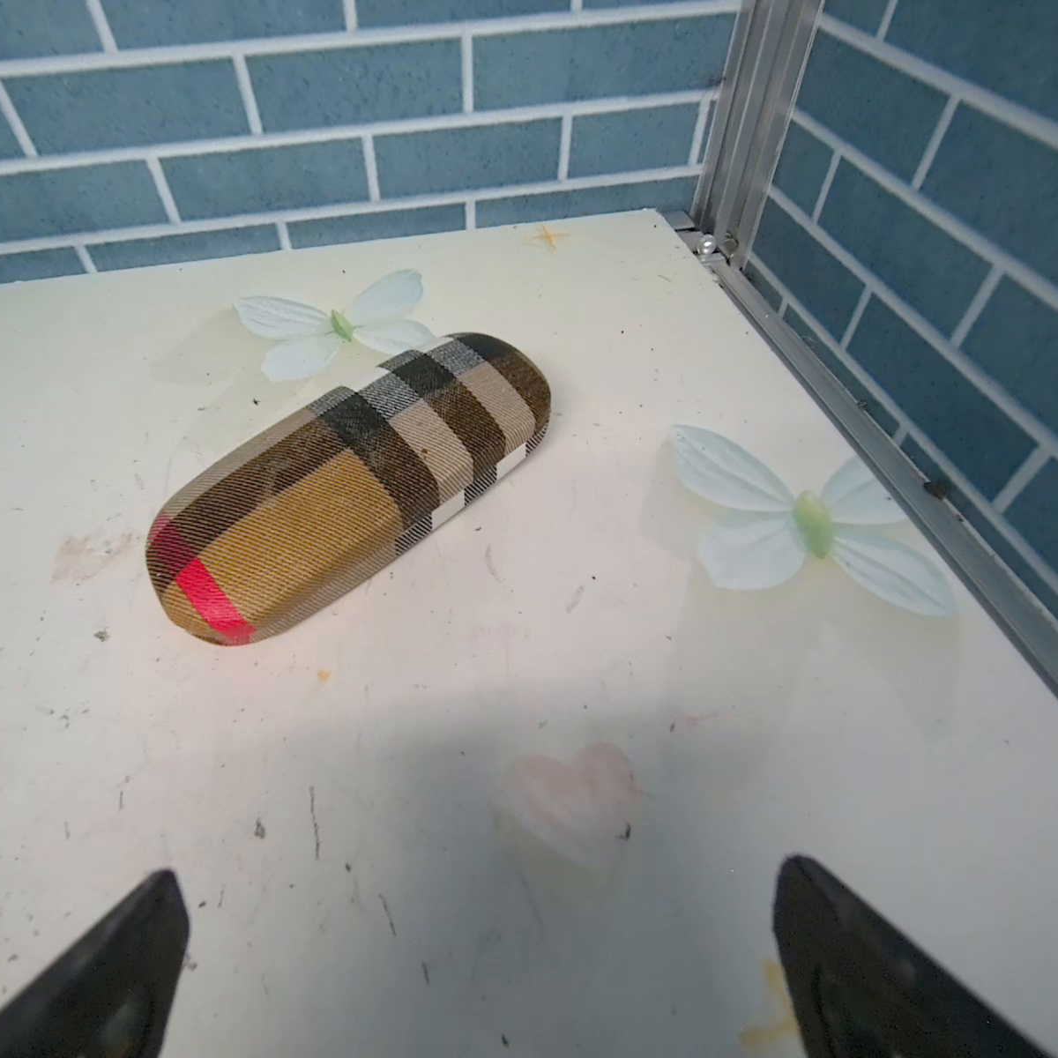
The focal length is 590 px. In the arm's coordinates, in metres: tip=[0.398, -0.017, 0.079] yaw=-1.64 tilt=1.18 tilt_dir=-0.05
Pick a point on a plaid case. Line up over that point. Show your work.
Plaid case: at (345, 495)
Spot straight below the gripper: (477, 966)
Error right in the image ≈ -0.040 m
Error up in the image ≈ 0.119 m
Image right, in the arm's axes = (cos(yaw), sin(yaw)) = (cos(-1.64), sin(-1.64)) = (-0.069, -0.998)
Image up, in the arm's axes = (-sin(yaw), cos(yaw)) = (0.998, -0.069)
Move = error right · image right + error up · image up = -0.040 · (-0.069, -0.998) + 0.119 · (0.998, -0.069) = (0.122, 0.032) m
Goal = tip + move = (0.398, -0.017) + (0.122, 0.032) = (0.520, 0.015) m
Length of the move = √(0.122² + 0.032²) = 0.126 m
Lined up before moving (within 0.02 m)? 0.126 ≥ 0.02, so no
